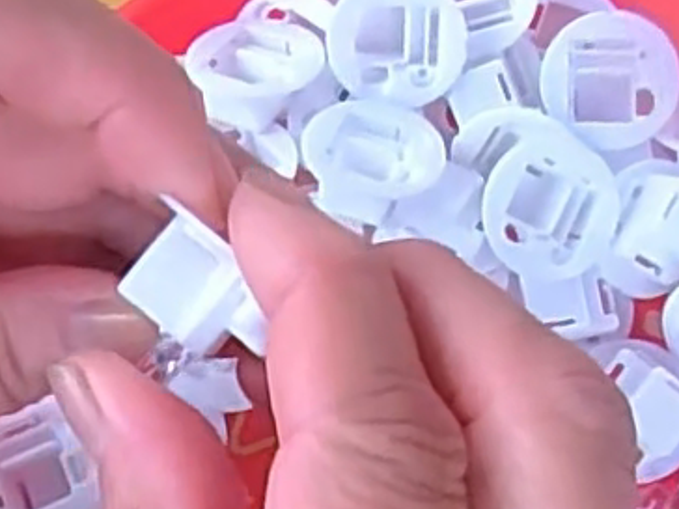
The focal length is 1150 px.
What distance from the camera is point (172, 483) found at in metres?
0.145

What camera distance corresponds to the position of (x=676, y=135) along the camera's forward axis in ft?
0.920

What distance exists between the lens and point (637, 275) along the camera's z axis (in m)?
0.273

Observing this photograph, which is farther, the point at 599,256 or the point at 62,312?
the point at 599,256

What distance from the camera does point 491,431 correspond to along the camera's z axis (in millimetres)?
127

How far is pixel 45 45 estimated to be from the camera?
5.64 inches

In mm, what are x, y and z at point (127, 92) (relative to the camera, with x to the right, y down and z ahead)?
(-27, -21, 148)

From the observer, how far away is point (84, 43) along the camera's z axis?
0.479 ft

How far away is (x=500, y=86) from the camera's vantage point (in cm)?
28.3

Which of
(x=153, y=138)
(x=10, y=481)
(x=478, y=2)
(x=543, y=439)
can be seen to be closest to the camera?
(x=543, y=439)

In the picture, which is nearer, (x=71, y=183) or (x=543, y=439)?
(x=543, y=439)

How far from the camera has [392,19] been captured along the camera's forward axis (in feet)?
0.921

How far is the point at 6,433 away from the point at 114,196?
10.6cm

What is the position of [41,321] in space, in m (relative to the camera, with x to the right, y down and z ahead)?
(-0.043, 0.010, 0.169)

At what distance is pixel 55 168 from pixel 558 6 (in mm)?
165

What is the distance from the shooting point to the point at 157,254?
16.1 cm

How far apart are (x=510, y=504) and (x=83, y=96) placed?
0.073 m

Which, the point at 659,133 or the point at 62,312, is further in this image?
the point at 659,133

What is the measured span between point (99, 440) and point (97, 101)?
0.044 meters

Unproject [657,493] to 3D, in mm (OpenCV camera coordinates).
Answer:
(74, 55, 265)

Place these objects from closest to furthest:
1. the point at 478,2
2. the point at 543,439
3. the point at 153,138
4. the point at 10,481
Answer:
the point at 543,439 → the point at 153,138 → the point at 10,481 → the point at 478,2

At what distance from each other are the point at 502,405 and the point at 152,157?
5.8cm
